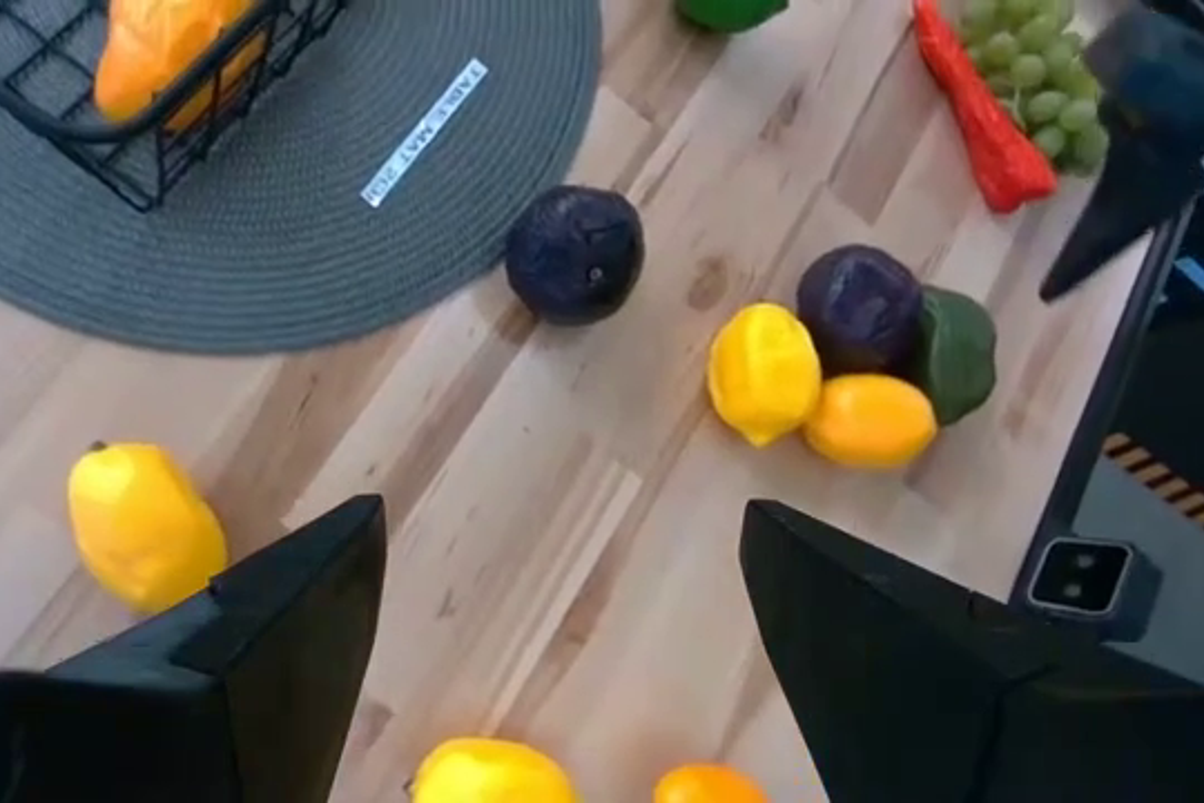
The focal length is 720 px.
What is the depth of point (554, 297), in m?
0.322
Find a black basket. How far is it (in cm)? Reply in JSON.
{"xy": [21, 45], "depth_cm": 30.6}
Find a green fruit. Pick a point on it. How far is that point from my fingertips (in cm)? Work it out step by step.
Where the fingertips would meet: at (580, 534), depth ≈ 11.0 cm
Green fruit: at (950, 369), depth ≈ 36.6 cm
Ahead = object depth − fingertip depth = 36.6 − 11.0 = 25.6 cm
Right of the fingertips ≈ 21.3 cm
Down from the fingertips ≈ -3.9 cm
Straight-line distance = √(ahead² + right² + down²) = √(25.6² + 21.3² + (-3.9)²) = 33.5 cm
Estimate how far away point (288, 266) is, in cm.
32.6
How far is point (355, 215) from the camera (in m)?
0.337
